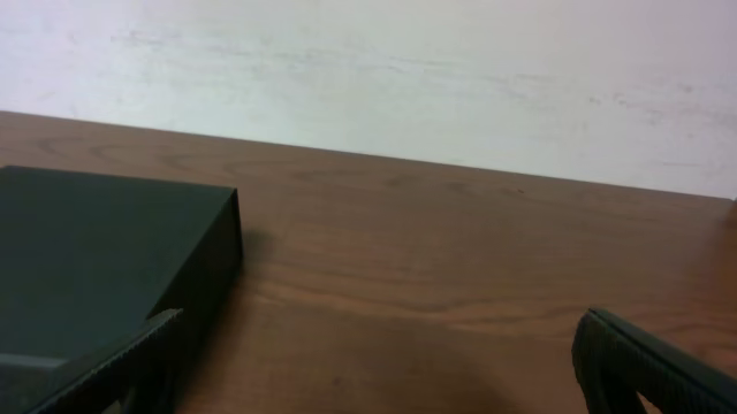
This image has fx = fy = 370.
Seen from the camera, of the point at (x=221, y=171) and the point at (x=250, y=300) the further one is the point at (x=221, y=171).
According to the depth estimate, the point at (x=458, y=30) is 498 mm from the camera.
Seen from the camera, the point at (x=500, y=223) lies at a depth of 473 mm.
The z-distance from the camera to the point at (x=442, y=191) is 531 mm.
